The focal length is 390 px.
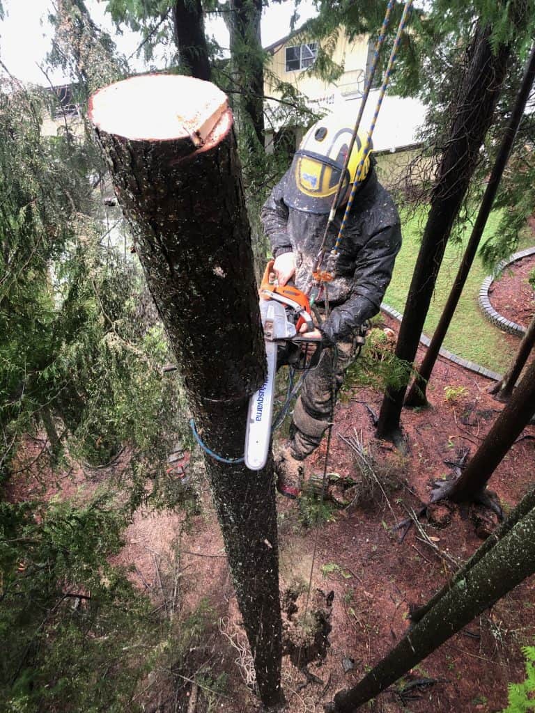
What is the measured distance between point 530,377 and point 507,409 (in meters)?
0.48

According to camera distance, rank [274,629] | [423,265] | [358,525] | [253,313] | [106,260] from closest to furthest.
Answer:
[253,313], [274,629], [106,260], [423,265], [358,525]

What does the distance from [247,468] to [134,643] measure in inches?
99.6

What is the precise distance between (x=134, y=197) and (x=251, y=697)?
14.2 feet

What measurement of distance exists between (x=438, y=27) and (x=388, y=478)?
484 cm

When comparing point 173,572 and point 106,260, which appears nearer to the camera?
point 106,260

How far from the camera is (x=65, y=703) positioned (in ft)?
8.54

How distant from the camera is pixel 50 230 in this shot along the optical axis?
3154mm

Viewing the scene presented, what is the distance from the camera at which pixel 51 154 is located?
10.6 ft

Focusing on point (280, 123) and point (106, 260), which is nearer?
point (106, 260)

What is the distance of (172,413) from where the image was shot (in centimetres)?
370

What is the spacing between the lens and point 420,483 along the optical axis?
5.64 metres

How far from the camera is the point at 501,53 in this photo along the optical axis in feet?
10.1

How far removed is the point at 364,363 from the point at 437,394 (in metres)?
3.20

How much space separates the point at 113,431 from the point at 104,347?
1.02 metres

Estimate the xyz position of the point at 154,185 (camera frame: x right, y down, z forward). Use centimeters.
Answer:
(-23, -35, 79)

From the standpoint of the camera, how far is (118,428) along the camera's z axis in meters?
3.59

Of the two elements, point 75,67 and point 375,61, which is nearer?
point 375,61

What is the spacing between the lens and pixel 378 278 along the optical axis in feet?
8.89

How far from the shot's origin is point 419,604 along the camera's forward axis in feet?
14.1

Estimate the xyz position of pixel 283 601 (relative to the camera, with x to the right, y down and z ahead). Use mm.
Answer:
(166, 2597, 4145)

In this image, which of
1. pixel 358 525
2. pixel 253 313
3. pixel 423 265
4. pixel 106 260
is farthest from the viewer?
pixel 358 525

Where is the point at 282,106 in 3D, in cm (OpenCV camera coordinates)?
(18, -306, 480)
